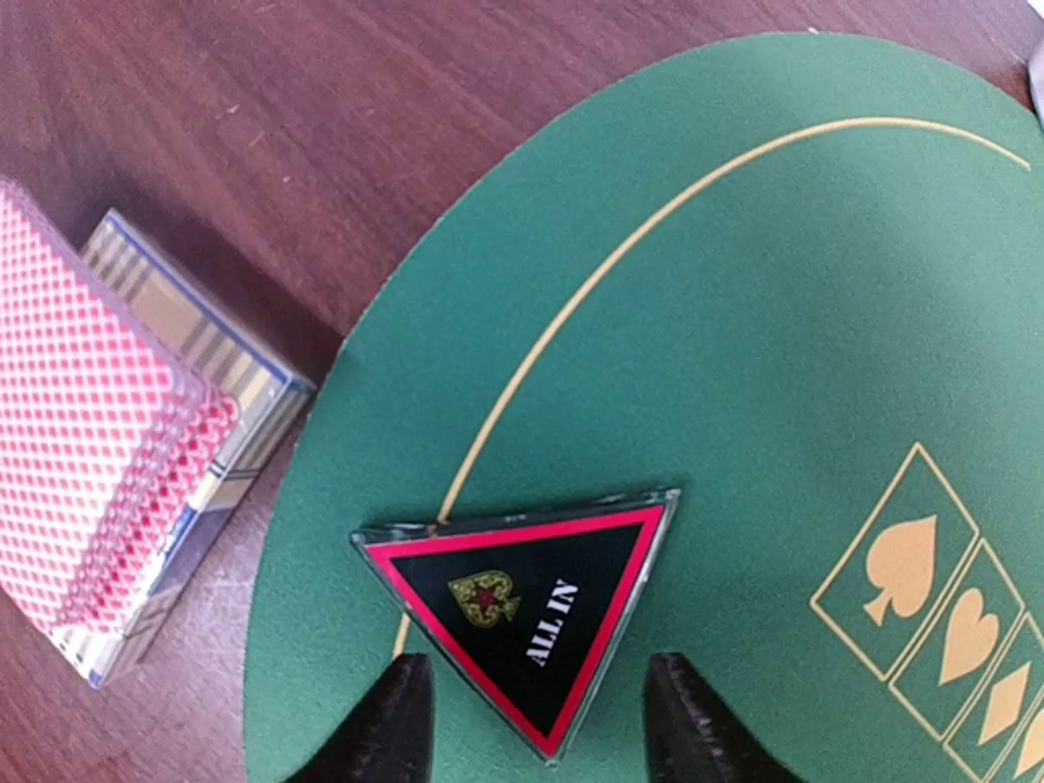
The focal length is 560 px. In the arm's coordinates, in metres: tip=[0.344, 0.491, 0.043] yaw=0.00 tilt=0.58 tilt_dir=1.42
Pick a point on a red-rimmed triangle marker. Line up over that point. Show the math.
Red-rimmed triangle marker: pixel (524, 599)
Where the gripper would land: (533, 664)
Gap right in the image ~ -0.001 m
Gap up in the image ~ 0.014 m
Image right, in the arm's axes = (cos(yaw), sin(yaw)) = (cos(0.00), sin(0.00)) = (1.000, 0.000)
Image up, in the arm's axes = (-sin(yaw), cos(yaw)) = (0.000, 1.000)
Move = gap right * image right + gap up * image up = -0.001 * (1.000, 0.000) + 0.014 * (0.000, 1.000) = (-0.001, 0.014) m
Goal = tip + move = (0.344, 0.491) + (-0.001, 0.014) = (0.343, 0.505) m
Distance to move = sqrt((-0.001)**2 + 0.014**2) = 0.014 m
Lined up before moving (within 0.02 m)? 0.014 < 0.02, so yes
